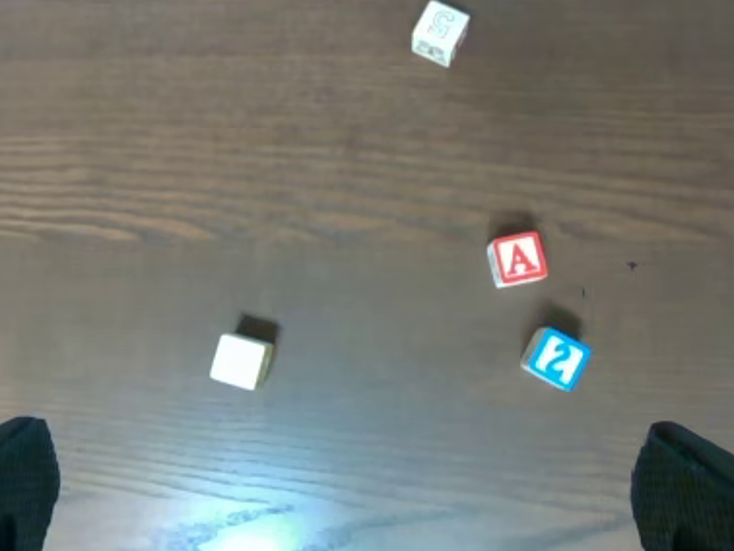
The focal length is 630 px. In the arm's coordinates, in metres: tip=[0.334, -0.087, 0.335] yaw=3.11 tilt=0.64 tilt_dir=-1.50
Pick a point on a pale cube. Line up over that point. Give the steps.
Pale cube: at (241, 357)
Spot straight below the gripper: (375, 369)
Offset right in the image ≈ -0.087 m
Offset up in the image ≈ 0.008 m
Image right, in the arm's axes = (cos(yaw), sin(yaw)) = (cos(3.11), sin(3.11)) = (-1.000, 0.032)
Image up, in the arm's axes = (-sin(yaw), cos(yaw)) = (-0.032, -1.000)
Move = offset right * image right + offset up * image up = -0.087 * (-1.000, 0.032) + 0.008 * (-0.032, -1.000) = (0.087, -0.011) m
Goal = tip + move = (0.334, -0.087) + (0.087, -0.011) = (0.421, -0.098) m
Distance to move = sqrt(0.087^2 + (-0.011)^2) = 0.088 m
Lined up to begin with (within 0.02 m)? 0.088 >= 0.02, so no
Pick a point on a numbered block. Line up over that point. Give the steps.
Numbered block: at (556, 356)
Spot straight below the gripper: (375, 369)
Offset right in the image ≈ 0.114 m
Offset up in the image ≈ 0.011 m
Image right, in the arm's axes = (cos(yaw), sin(yaw)) = (cos(3.11), sin(3.11)) = (-1.000, 0.032)
Image up, in the arm's axes = (-sin(yaw), cos(yaw)) = (-0.032, -1.000)
Move = offset right * image right + offset up * image up = 0.114 * (-1.000, 0.032) + 0.011 * (-0.032, -1.000) = (-0.114, -0.007) m
Goal = tip + move = (0.334, -0.087) + (-0.114, -0.007) = (0.220, -0.094) m
Distance to move = sqrt((-0.114)^2 + (-0.007)^2) = 0.114 m
Lined up to begin with (within 0.02 m)? 0.114 >= 0.02, so no
